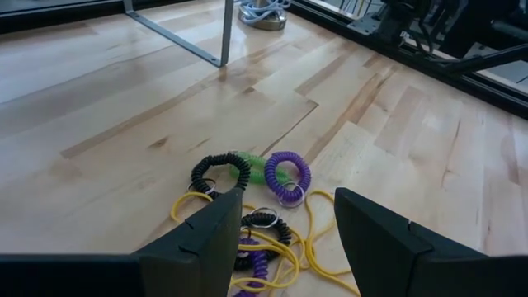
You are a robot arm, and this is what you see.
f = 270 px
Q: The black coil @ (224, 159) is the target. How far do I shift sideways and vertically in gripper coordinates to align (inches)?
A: Left: 1.9 inches / down: 1.4 inches
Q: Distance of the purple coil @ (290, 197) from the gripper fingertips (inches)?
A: 5.1 inches
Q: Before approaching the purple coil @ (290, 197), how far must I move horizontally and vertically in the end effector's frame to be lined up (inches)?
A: Right: 0.4 inches / down: 2.5 inches
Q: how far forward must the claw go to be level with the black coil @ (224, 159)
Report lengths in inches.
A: 5.2 inches
